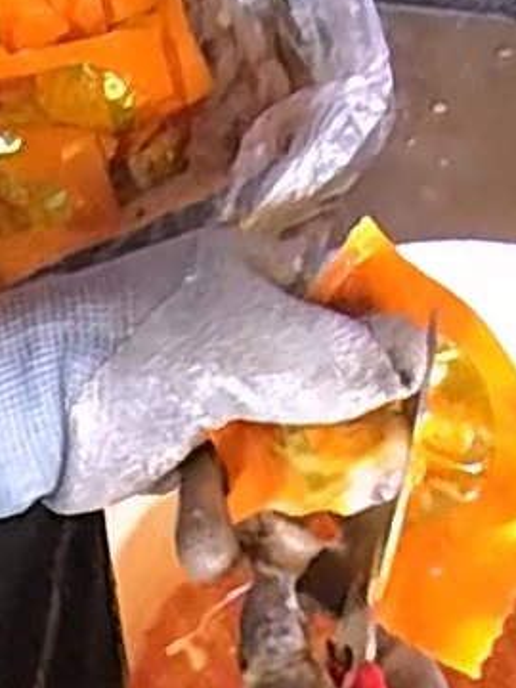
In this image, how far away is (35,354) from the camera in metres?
0.300

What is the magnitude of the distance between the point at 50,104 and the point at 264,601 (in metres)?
0.310

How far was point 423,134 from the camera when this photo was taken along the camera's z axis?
0.911 meters

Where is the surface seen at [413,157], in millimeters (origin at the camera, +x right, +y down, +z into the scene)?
(121, -145, 908)

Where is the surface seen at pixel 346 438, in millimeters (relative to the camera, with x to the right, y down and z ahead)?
(24, 25, 329)

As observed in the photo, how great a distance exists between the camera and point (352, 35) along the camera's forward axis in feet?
1.489

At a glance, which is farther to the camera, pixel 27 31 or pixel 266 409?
pixel 27 31

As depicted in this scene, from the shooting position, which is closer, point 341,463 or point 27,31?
point 341,463

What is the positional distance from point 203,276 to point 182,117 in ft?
0.942

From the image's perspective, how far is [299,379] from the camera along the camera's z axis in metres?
0.314

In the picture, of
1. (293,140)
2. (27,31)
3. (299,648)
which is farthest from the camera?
(27,31)

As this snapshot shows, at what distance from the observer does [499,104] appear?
3.030 feet

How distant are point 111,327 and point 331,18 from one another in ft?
0.696

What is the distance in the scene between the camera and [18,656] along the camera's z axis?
0.356 metres

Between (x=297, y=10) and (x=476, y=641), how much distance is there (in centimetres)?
25.8

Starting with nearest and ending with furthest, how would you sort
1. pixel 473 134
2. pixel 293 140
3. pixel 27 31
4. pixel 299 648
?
pixel 299 648, pixel 293 140, pixel 27 31, pixel 473 134

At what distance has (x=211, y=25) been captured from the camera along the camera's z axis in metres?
0.540

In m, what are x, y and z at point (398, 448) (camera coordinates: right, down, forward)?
(0.038, 0.028, 0.327)

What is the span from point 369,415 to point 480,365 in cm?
3.4

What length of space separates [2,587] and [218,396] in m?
0.102

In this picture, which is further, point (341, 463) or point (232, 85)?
point (232, 85)

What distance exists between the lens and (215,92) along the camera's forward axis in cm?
54.8

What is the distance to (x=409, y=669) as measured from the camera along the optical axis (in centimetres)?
32.4
